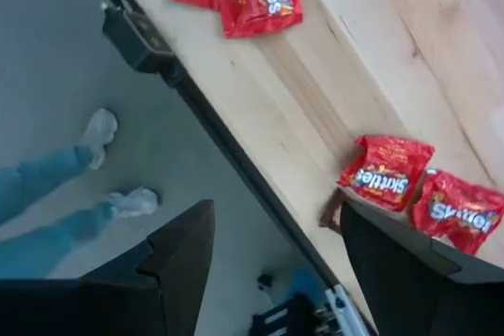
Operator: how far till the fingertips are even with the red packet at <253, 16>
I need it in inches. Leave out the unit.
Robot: 8.0
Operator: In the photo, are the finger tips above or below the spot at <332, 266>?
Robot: above
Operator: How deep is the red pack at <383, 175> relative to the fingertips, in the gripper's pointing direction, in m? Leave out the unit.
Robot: 0.164
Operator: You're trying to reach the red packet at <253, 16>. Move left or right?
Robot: left
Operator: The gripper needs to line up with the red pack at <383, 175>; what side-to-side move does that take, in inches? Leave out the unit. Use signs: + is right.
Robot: 4.1
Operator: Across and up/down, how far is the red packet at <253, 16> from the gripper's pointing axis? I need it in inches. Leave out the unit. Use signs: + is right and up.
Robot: -0.6, 3.3
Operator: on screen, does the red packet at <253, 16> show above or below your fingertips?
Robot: above
